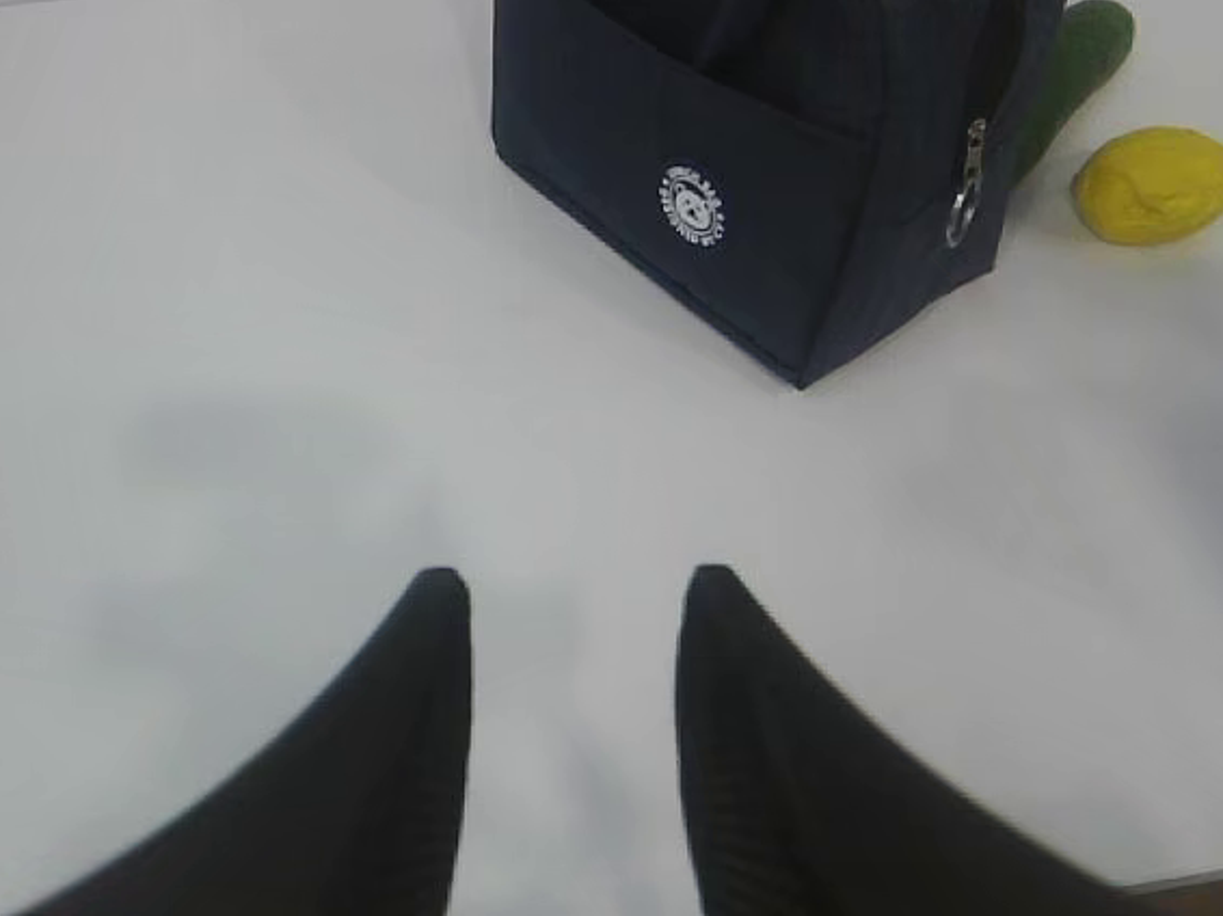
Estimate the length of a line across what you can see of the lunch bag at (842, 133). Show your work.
True size ≈ 26.1 cm
Opposite edges: (493, 133), (1053, 133)
Apparent size = 1053 - 493 = 560 px
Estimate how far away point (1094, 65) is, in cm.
51.3
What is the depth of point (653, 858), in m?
0.331
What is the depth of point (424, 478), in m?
0.424
